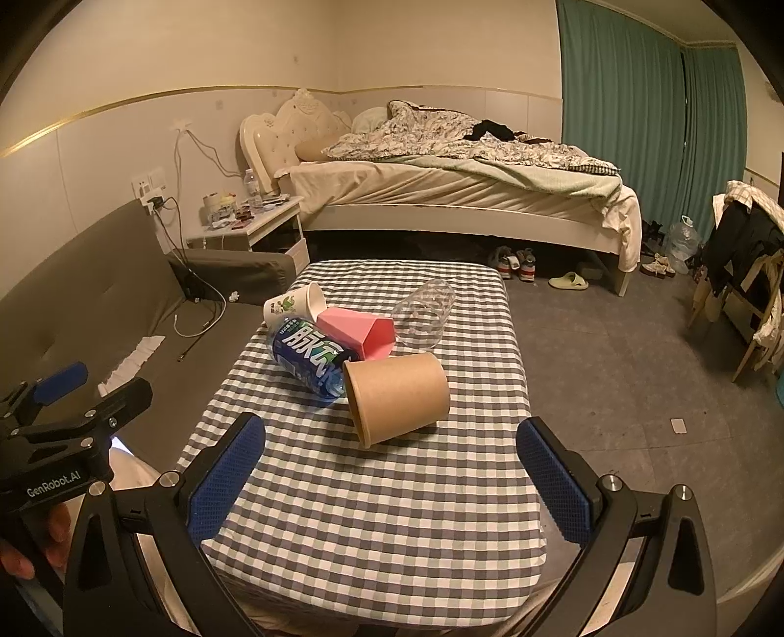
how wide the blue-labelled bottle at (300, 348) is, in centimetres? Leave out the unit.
5.7
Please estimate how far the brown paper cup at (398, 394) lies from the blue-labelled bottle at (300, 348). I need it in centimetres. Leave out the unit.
13.1
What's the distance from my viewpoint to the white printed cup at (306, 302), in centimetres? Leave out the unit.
40.1
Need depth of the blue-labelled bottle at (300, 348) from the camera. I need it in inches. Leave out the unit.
12.9
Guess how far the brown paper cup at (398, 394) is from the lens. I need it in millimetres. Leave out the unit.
263
